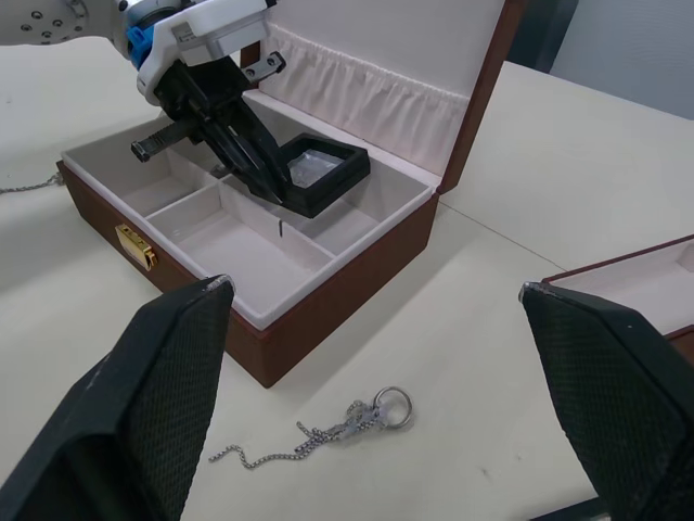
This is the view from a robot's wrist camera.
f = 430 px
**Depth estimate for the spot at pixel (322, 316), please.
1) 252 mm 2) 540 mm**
1

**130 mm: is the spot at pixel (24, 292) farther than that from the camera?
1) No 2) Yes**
2

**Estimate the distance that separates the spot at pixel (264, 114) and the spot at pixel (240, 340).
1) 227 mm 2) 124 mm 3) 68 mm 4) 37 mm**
1

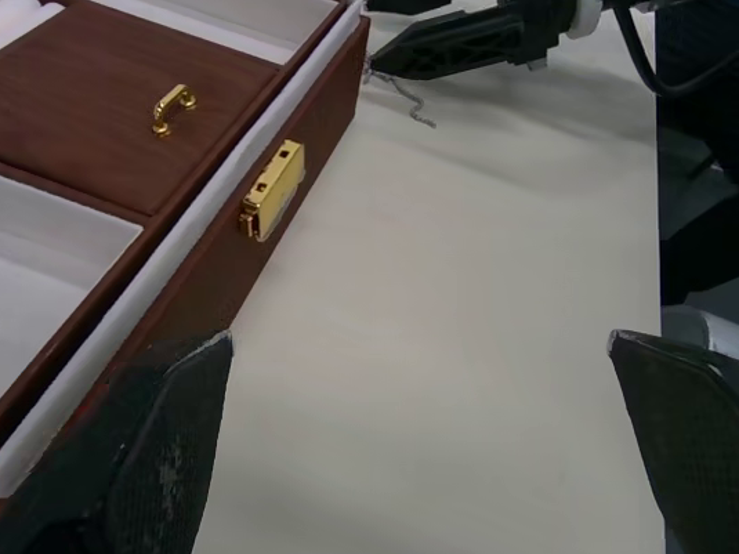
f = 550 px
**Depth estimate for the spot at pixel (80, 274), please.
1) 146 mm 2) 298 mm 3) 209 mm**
1

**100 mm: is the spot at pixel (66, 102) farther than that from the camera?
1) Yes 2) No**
1

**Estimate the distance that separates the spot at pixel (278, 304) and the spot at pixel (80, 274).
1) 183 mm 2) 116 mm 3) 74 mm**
3

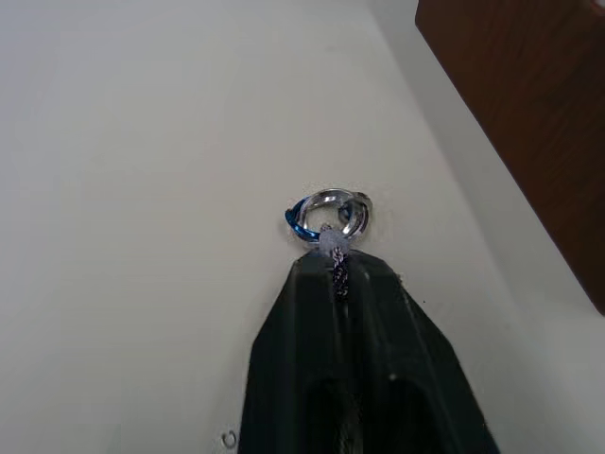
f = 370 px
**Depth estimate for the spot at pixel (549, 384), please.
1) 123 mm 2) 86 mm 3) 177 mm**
2

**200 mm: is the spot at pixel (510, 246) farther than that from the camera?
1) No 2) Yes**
1

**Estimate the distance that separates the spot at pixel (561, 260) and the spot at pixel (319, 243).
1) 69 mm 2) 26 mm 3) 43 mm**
1

